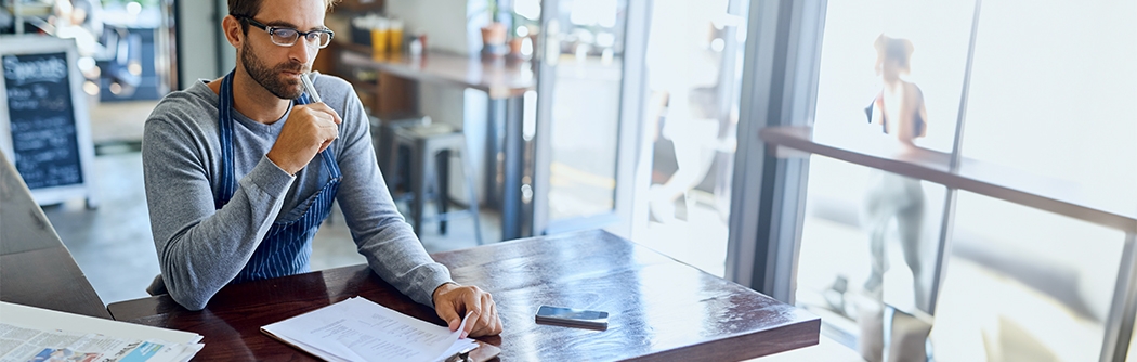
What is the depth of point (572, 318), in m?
1.399
